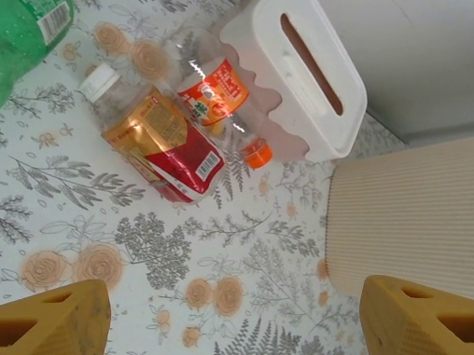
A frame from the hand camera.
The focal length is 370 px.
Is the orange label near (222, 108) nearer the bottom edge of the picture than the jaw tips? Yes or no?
no
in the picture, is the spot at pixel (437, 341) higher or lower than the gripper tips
lower
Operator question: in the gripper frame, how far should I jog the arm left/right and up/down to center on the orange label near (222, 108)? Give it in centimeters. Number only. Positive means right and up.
[-0.9, -3.1]
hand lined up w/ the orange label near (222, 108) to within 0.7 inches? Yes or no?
no
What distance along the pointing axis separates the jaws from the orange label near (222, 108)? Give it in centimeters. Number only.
25.6
